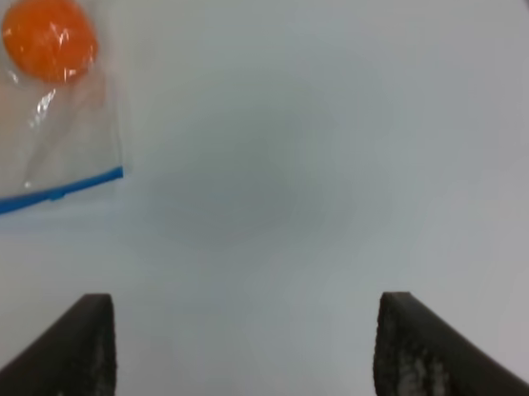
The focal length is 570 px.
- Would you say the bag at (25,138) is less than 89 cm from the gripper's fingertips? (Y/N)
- Y
